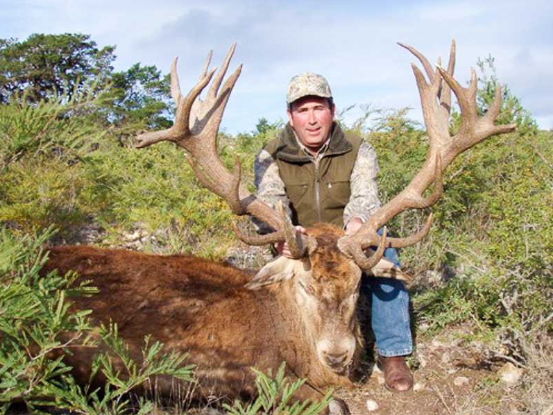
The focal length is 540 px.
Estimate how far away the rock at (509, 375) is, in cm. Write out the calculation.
Endpoints: (514, 364), (503, 383)
True size ≈ 18.1 cm
Size in pixels = sqrt((514 - 503)^2 + (383 - 364)^2) = 22 px
Depth = focal length * true size / size in pixels = 540 * 18.1 / 22 = 444.3 cm
